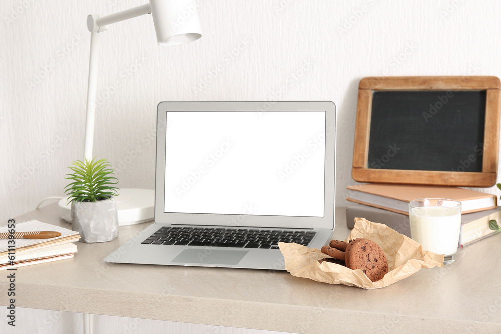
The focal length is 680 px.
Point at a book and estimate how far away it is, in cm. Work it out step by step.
Position in the image: (415, 192)
Opposite edges: (349, 194), (496, 200)
Size in the image = √((496 − 349)² + (200 − 194)²) = 147 px
Physical size ≈ 25.7 cm
Depth = focal length × physical size ÷ size in the image = 680 × 25.7 ÷ 147 = 118.9 cm
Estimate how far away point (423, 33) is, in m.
1.282
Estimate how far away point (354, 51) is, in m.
1.319
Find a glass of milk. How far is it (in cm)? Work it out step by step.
Position in the image: (436, 225)
Opposite edges: (423, 198), (453, 261)
Size in the image = √((453 − 423)² + (261 − 198)²) = 70 px
Physical size ≈ 10.4 cm
Depth = focal length × physical size ÷ size in the image = 680 × 10.4 ÷ 70 = 101.0 cm
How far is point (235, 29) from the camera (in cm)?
137.1
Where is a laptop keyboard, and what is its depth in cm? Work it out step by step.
Position in the image: (227, 237)
Opposite edges: (143, 241), (312, 237)
Size in the image = √((312 − 143)² + (241 − 237)²) = 169 px
Physical size ≈ 28.1 cm
Depth = focal length × physical size ÷ size in the image = 680 × 28.1 ÷ 169 = 113.1 cm
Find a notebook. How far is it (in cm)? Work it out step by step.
Position in the image: (238, 183)
Opposite edges: (104, 259), (334, 131)
Size in the image = √((334 − 104)² + (259 − 131)²) = 263 px
Physical size ≈ 46.1 cm
Depth = focal length × physical size ÷ size in the image = 680 × 46.1 ÷ 263 = 119.2 cm
